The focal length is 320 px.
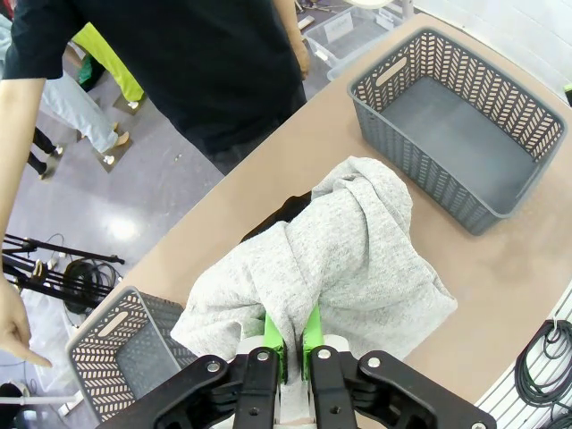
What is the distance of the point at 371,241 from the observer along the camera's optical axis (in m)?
0.14

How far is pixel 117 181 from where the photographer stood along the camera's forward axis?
1.96m

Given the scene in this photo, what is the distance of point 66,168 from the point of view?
7.288 feet

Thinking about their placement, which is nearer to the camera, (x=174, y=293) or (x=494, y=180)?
(x=494, y=180)

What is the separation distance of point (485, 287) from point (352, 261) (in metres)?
0.41

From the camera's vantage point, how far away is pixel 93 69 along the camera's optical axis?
2.49 metres

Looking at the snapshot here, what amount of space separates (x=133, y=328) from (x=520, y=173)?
758 mm

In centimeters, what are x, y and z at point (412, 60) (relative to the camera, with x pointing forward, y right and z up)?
(51.0, 23.0, 28.2)

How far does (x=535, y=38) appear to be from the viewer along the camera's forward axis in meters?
1.11

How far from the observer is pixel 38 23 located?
287 mm

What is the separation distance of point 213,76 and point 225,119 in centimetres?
11.6

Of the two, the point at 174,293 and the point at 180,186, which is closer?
the point at 174,293

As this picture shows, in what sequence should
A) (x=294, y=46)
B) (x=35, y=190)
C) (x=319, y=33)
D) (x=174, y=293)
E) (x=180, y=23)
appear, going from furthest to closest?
(x=35, y=190) > (x=319, y=33) > (x=294, y=46) > (x=174, y=293) > (x=180, y=23)

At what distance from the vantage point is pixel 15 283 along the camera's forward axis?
100.0 centimetres

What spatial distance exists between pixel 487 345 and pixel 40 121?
156.27 inches

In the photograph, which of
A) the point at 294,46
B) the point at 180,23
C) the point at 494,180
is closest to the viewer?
the point at 180,23

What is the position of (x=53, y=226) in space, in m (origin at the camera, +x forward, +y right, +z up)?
(2.050, -1.803, -0.087)

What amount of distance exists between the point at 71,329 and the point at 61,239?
2.523 feet

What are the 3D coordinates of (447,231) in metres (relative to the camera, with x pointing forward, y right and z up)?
(0.470, 0.257, -0.026)

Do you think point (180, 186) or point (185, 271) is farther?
point (180, 186)

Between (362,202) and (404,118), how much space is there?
47.3 cm

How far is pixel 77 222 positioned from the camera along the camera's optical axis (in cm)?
196.4

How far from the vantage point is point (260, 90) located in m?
0.64
